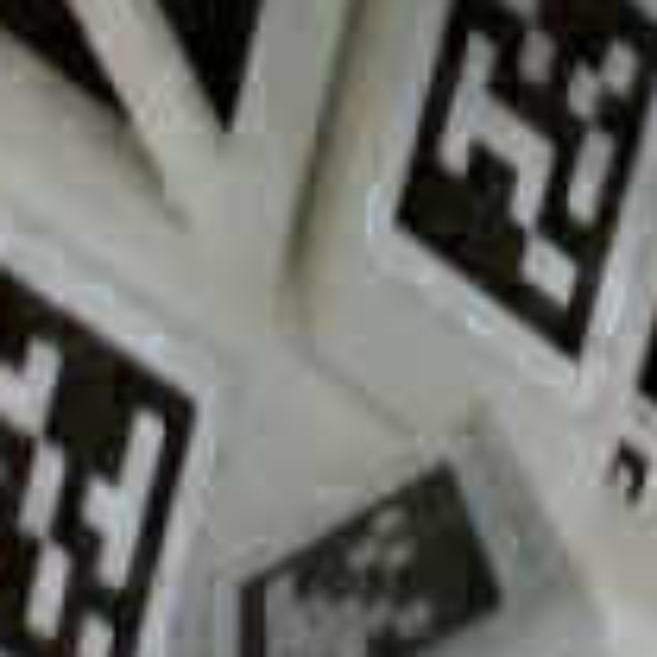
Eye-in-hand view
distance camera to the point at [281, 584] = 8.7cm
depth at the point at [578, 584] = 7.0cm
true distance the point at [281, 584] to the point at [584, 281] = 3.3cm
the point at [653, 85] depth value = 9.2cm
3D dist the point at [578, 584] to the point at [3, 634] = 5.5cm
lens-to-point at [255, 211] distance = 10.0cm
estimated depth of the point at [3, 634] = 9.6cm
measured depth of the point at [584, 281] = 9.5cm
